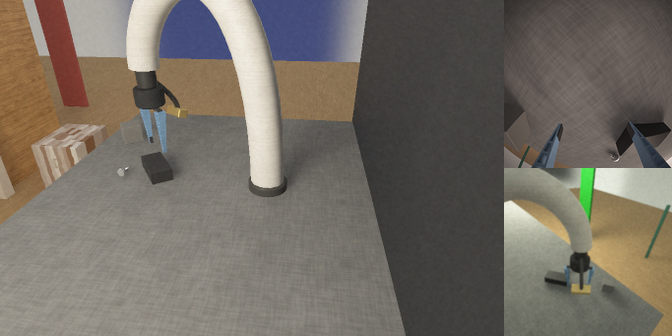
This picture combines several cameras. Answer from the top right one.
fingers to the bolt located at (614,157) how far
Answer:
12.7 centimeters in a straight line.
